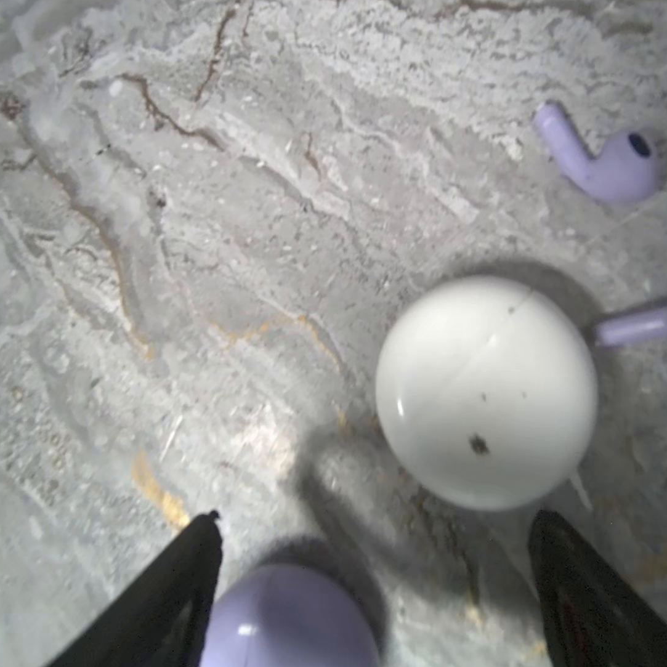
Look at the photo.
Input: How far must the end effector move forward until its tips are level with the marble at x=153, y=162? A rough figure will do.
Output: 8 cm in the pointing direction.
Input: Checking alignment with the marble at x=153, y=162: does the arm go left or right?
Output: Left, no doubt.
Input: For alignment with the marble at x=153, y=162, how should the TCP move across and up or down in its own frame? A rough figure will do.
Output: Shift 7 cm to the left and 7 cm up.
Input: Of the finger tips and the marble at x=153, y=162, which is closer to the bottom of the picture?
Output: The finger tips are nearer the bottom of the picture than the marble at x=153, y=162.
